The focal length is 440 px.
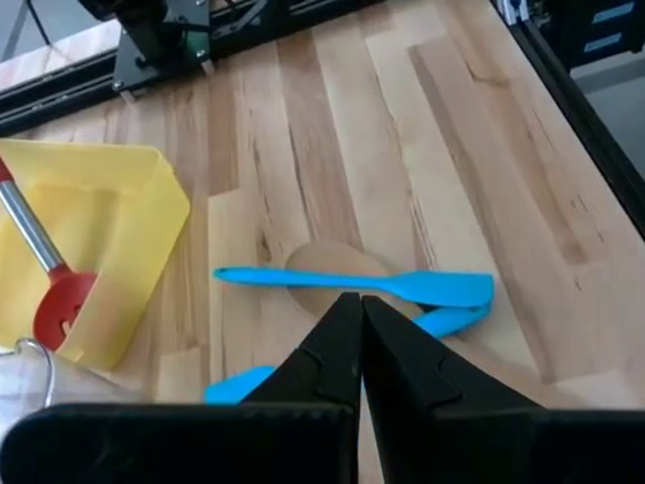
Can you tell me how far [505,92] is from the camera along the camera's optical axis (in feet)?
1.25

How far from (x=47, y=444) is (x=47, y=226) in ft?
1.61

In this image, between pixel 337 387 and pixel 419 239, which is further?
pixel 419 239

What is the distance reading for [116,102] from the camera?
1.750ft

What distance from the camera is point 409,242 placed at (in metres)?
0.33

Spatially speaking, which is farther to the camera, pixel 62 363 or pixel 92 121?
pixel 92 121

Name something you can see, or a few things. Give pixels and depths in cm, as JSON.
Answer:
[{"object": "red spoon", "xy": [35, 249], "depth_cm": 38.9}, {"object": "wooden spoon bowl", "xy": [335, 264], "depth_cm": 33.7}]

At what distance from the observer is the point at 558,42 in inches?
21.90

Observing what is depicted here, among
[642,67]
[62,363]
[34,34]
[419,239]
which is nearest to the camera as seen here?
[62,363]

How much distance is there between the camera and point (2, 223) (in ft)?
1.54

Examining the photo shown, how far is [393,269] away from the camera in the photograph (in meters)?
0.33

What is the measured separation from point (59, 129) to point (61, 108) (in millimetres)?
30

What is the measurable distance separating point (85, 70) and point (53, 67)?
10.3 cm

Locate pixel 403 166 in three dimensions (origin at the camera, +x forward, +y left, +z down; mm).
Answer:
(370, -69, -64)

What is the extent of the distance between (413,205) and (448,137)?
7.3 centimetres

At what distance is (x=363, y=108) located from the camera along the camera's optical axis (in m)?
0.42

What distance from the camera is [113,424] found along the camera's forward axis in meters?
0.04

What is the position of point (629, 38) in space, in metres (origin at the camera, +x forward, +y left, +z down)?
(0.563, -0.398, -0.264)
